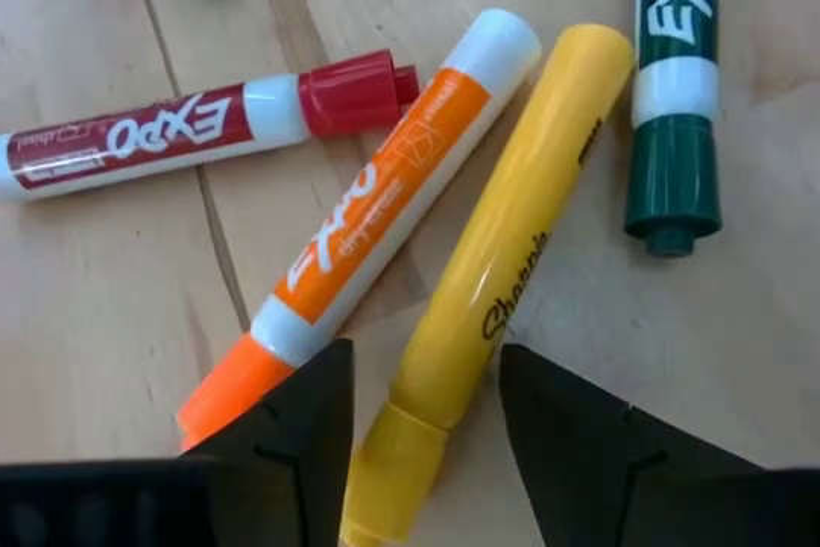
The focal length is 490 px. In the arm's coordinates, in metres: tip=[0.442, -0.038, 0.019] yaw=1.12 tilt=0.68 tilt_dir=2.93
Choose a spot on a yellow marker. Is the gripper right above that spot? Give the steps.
Yellow marker: at (483, 297)
Going straight down, the gripper lands at: (434, 363)
Gap right in the picture ~ 0.012 m
Gap up in the picture ~ 0.012 m
Picture right, in the arm's axes = (cos(yaw), sin(yaw)) = (cos(1.12), sin(1.12)) = (0.436, 0.900)
Picture up, in the arm's axes = (-sin(yaw), cos(yaw)) = (-0.900, 0.436)
Move = gap right * picture right + gap up * picture up = 0.012 * (0.436, 0.900) + 0.012 * (-0.900, 0.436) = (-0.006, 0.016) m
Target = tip + move = (0.442, -0.038) + (-0.006, 0.016) = (0.436, -0.022) m
Length of the move = sqrt((-0.006)**2 + 0.016**2) = 0.017 m
Lined up (within 0.02 m)? 0.017 < 0.02, so yes
